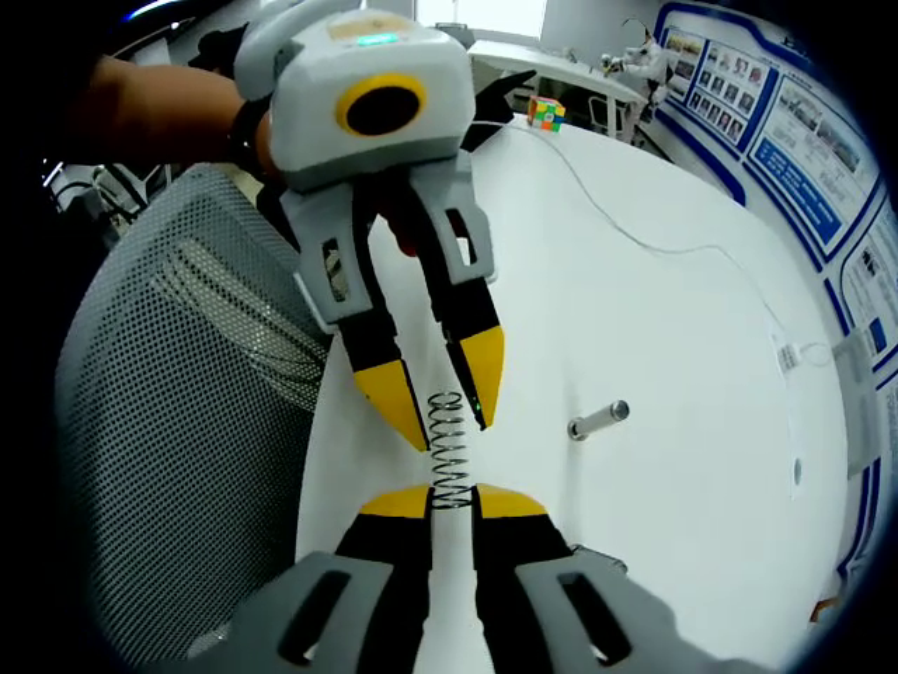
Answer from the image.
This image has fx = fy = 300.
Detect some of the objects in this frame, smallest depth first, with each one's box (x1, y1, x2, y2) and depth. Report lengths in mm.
silver metal cylinder: [567, 400, 630, 441]; 180 mm
colorful puzzle cube: [528, 95, 565, 132]; 404 mm

